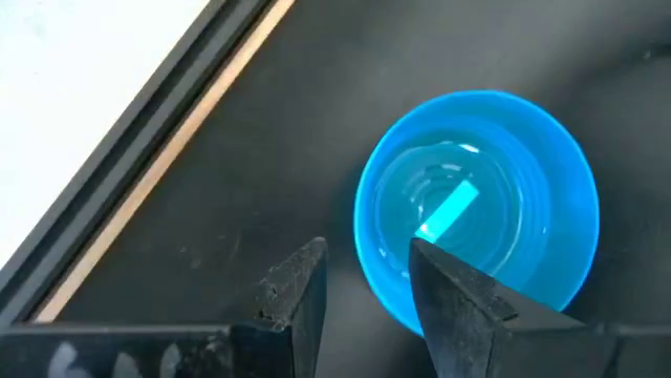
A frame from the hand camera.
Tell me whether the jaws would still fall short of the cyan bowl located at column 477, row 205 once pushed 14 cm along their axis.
No.
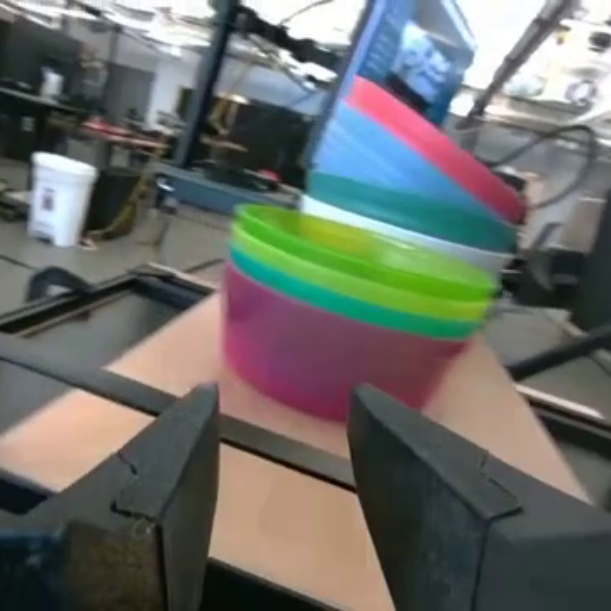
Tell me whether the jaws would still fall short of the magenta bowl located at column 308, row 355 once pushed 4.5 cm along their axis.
Yes.
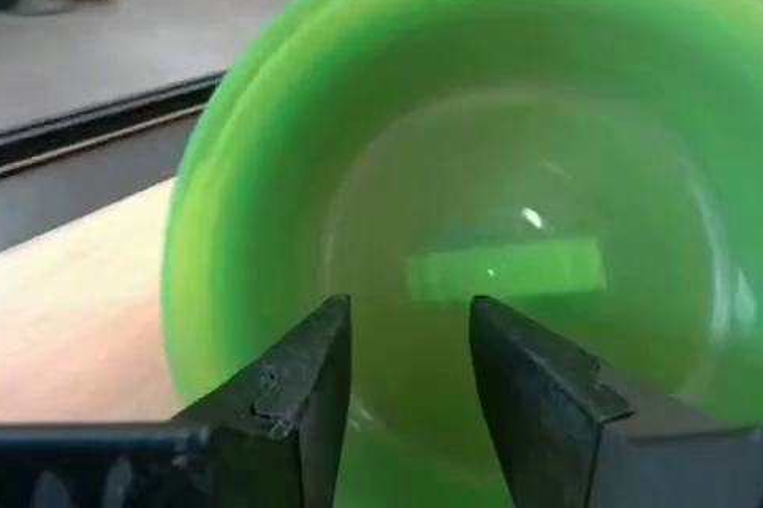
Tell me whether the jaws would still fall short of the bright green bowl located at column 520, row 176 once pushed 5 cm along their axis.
No.
